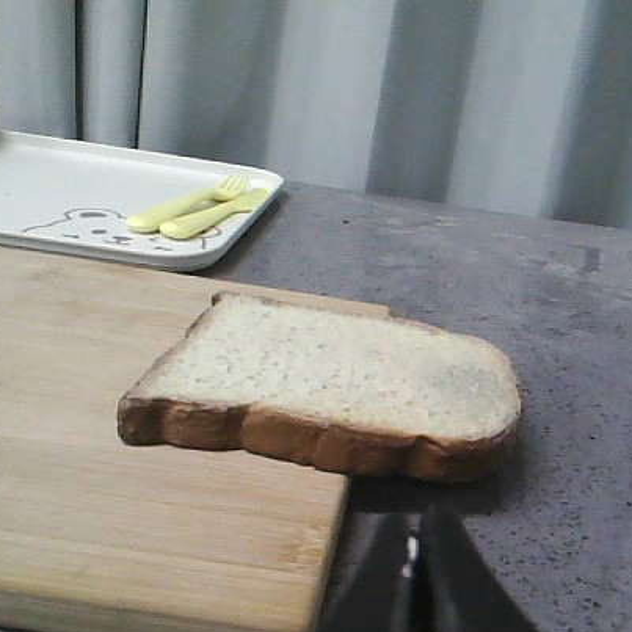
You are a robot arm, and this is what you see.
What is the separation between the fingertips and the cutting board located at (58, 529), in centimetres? The distance from the fingertips to the cutting board located at (58, 529) is 14.8 cm.
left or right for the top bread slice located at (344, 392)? With the gripper as reference, the top bread slice located at (344, 392) sits to the left.
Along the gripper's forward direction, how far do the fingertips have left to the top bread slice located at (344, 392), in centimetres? The remaining forward travel before the fingers are even with the top bread slice located at (344, 392) is 16.4 cm.
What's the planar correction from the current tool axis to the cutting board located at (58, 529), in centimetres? The alignment correction needed for the cutting board located at (58, 529) in the gripper's frame is 10.4 cm to the left and 5.2 cm down.
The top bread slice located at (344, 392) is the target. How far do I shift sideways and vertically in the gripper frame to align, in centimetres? The sideways and vertical offset from the gripper's axis to the top bread slice located at (344, 392) is 2.9 cm to the left and 4.1 cm down.
